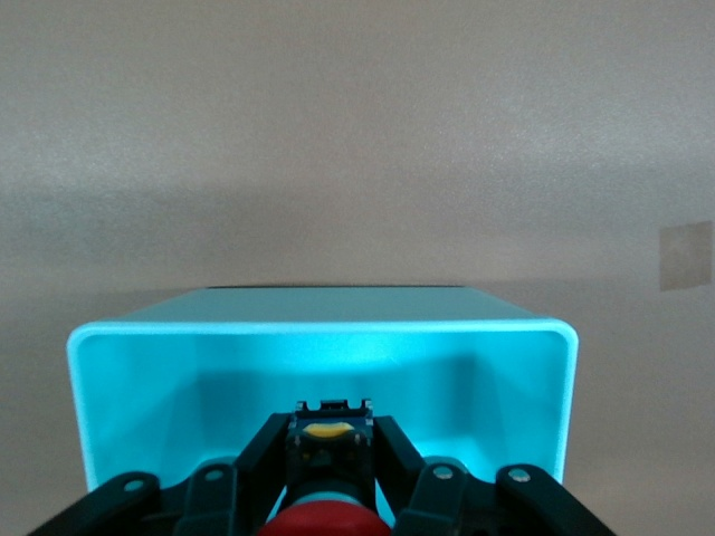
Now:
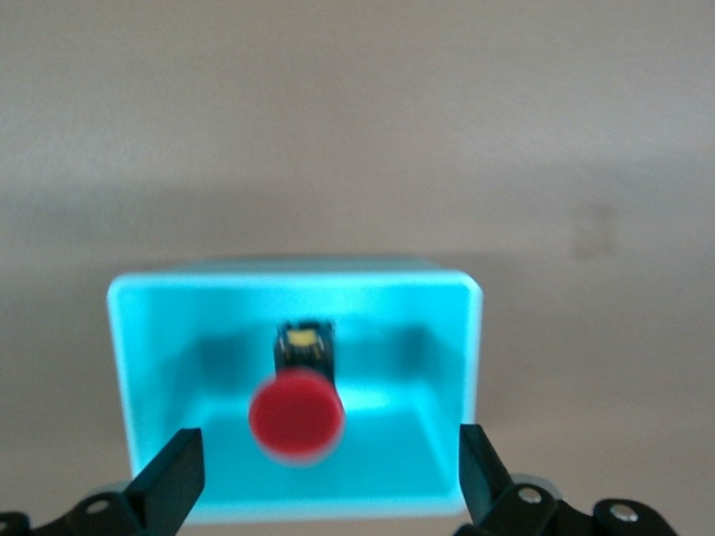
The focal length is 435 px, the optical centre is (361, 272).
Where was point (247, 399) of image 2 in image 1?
hidden
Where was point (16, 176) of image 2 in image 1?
out of view
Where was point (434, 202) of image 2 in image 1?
[489, 217]
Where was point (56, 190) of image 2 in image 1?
[22, 201]
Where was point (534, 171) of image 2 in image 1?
[615, 178]
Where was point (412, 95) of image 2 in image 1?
[466, 83]
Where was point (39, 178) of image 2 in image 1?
[0, 186]
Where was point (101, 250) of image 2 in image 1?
[77, 275]
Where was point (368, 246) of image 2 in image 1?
[407, 271]
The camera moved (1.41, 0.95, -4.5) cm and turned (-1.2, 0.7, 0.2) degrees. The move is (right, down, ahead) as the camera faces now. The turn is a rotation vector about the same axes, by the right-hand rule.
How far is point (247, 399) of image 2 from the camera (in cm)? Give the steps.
In image 1: hidden, so can't triangulate
Depth by eye ≈ 25.1 cm
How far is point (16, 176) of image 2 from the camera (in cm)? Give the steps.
In image 1: out of view, so can't triangulate
Depth by eye ≈ 21.6 cm
